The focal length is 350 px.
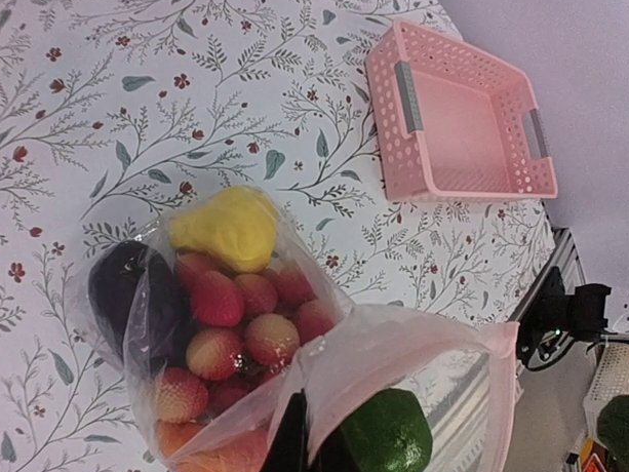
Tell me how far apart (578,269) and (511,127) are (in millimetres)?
377

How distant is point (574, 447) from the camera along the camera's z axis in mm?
585

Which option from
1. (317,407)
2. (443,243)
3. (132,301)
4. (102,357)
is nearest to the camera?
(317,407)

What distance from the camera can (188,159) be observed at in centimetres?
30.1

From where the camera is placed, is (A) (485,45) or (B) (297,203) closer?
(B) (297,203)

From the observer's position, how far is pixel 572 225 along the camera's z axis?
0.603 m

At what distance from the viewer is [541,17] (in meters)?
0.425

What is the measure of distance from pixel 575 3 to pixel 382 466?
656 mm

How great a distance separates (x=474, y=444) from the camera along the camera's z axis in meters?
0.421

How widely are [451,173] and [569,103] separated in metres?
0.305

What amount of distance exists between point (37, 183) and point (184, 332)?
0.190 metres

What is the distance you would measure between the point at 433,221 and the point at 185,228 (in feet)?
0.975

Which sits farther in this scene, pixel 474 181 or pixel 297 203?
pixel 474 181

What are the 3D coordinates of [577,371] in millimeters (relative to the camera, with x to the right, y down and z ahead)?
(588, 307, 591)

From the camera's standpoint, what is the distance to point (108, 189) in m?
0.266

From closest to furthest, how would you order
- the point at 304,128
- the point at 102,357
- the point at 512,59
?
the point at 102,357, the point at 304,128, the point at 512,59

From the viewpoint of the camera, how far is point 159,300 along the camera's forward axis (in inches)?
9.07

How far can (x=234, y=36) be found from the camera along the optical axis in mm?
333

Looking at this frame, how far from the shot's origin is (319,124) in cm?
36.5

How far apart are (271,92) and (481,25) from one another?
45.9 centimetres

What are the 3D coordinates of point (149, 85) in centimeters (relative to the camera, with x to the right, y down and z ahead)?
(-15.9, -14.4, 28.9)

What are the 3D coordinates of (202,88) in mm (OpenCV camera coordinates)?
(-110, -145, 313)

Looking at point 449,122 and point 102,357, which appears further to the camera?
point 449,122
